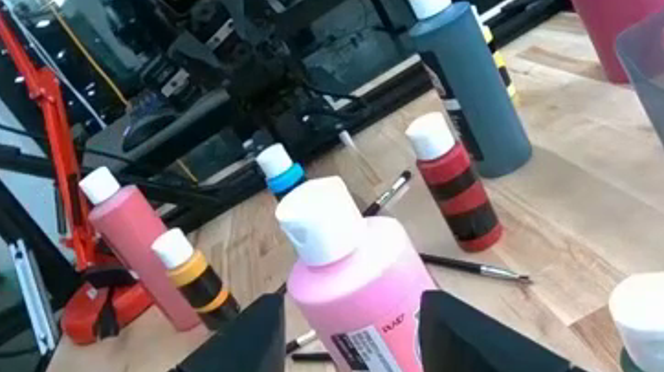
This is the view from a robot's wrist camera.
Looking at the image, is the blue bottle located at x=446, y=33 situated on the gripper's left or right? Right
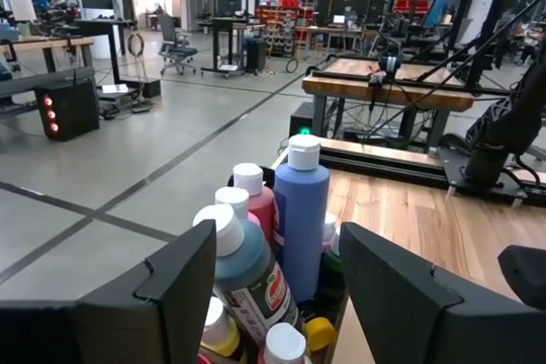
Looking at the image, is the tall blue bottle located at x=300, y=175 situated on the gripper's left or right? Right
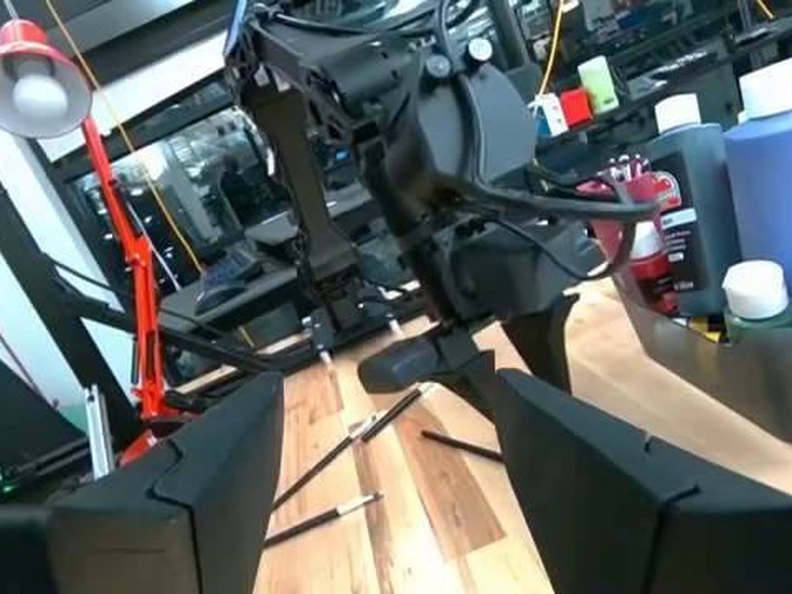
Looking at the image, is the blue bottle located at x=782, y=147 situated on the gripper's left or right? Right
